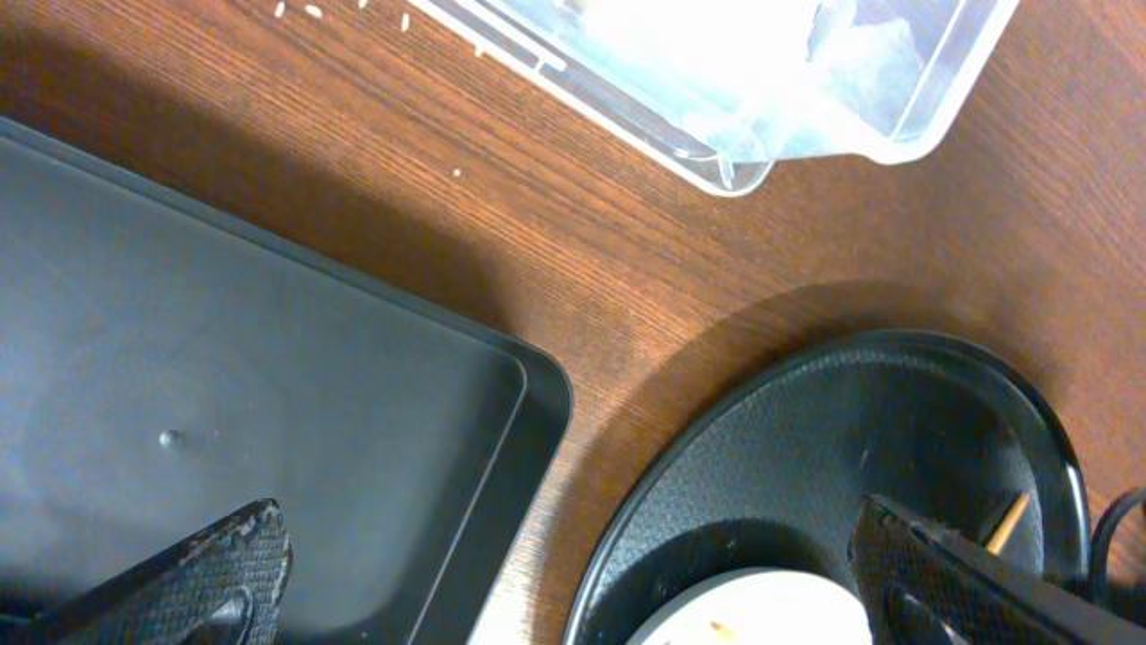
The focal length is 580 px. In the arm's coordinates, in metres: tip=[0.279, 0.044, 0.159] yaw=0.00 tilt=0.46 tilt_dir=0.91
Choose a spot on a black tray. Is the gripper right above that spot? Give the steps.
Black tray: at (897, 414)
Going straight down, the gripper lands at: (460, 361)
Gap right in the image ≈ 0.249 m
Gap up in the image ≈ -0.040 m
Image right, in the arm's axes = (cos(yaw), sin(yaw)) = (cos(0.00), sin(0.00)) = (1.000, 0.000)
Image up, in the arm's axes = (-sin(yaw), cos(yaw)) = (0.000, 1.000)
Move = gap right × image right + gap up × image up = 0.249 × (1.000, 0.000) + (-0.040) × (0.000, 1.000) = (0.249, -0.040) m
Goal = tip + move = (0.279, 0.044) + (0.249, -0.040) = (0.528, 0.004) m
Length of the move = √(0.249² + (-0.040)²) = 0.252 m
Lined up (within 0.02 m)? 0.252 ≥ 0.02, so no
